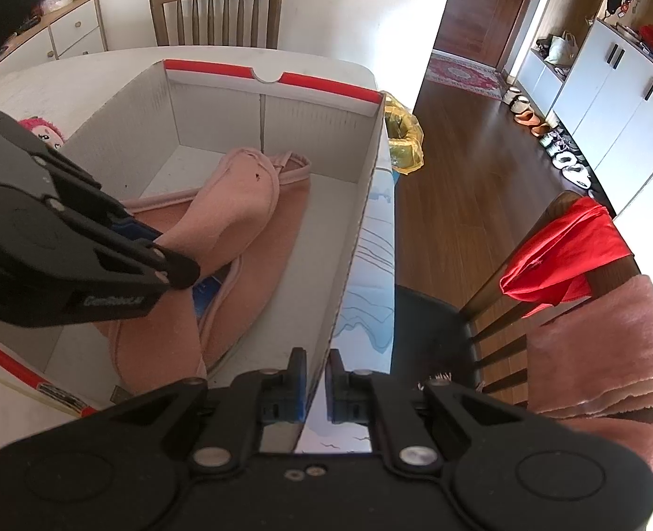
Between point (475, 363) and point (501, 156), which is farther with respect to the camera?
point (501, 156)

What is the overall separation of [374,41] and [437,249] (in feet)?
2.661

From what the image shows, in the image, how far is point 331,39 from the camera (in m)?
1.068

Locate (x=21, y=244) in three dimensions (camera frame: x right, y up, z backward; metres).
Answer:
(-0.080, 0.006, -0.066)

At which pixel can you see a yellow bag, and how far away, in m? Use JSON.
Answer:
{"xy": [402, 137], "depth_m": 1.243}

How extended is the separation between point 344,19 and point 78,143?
1.137 meters

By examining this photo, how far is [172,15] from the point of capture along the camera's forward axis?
2.893ft

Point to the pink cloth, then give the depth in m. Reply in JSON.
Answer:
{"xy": [240, 198], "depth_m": 0.219}

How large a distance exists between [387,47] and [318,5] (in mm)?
294

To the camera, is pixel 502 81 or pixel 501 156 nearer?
pixel 501 156

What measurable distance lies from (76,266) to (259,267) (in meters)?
0.174

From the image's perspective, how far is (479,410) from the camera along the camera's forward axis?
0.074 metres

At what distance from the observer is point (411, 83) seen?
1198 mm

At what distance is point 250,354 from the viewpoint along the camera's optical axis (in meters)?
0.238

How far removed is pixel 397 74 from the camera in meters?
1.170

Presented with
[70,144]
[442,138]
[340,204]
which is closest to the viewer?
[70,144]

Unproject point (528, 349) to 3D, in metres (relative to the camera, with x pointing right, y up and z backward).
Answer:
(0.291, -0.118, -0.433)

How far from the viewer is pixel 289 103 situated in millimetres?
278

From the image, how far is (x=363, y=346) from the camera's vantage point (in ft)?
0.824
